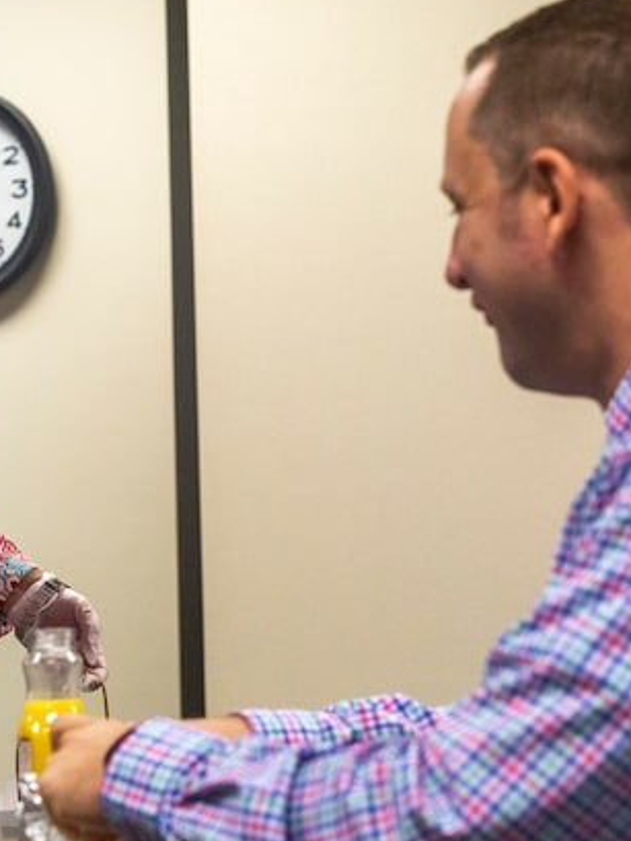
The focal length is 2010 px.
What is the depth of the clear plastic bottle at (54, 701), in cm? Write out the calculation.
Edges: (50, 627), (39, 775)
Physical span ≈ 13.5 cm
Apparent span = √((50 - 39)² + (775 - 627)²) = 148 px
Depth = focal length · physical span / apparent span = 2010 · 13.5 / 148 = 183.3 cm
